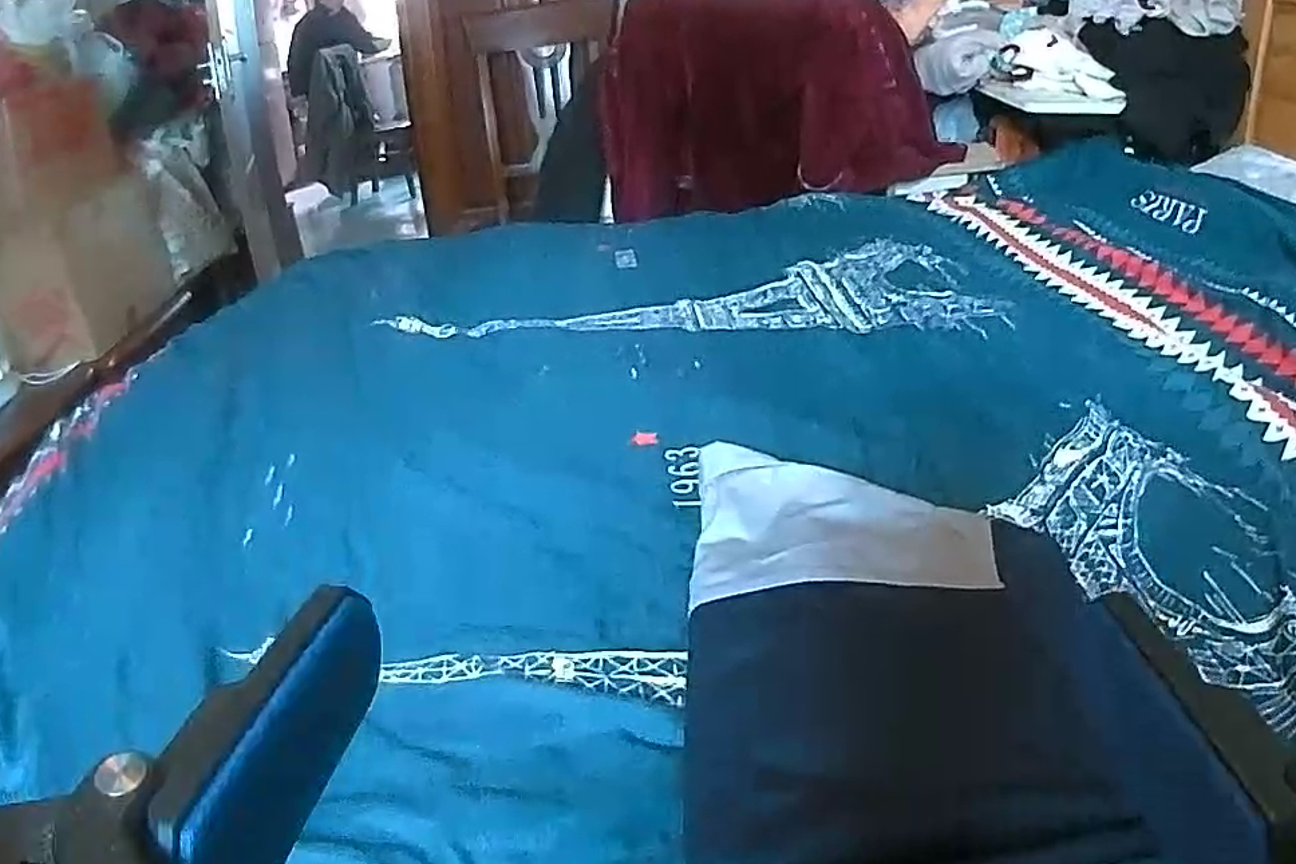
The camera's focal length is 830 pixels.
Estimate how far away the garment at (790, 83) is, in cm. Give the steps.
Real size ≈ 66.4 cm
Endpoints: (601, 110), (912, 66)
Size in the image = sqrt((912 - 601)^2 + (110 - 66)^2) = 314 px
Distance from the camera = focal length * real size / size in the image = 830 * 66.4 / 314 = 175.5 cm
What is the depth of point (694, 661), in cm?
48.8
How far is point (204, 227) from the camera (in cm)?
192.8
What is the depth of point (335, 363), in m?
0.91
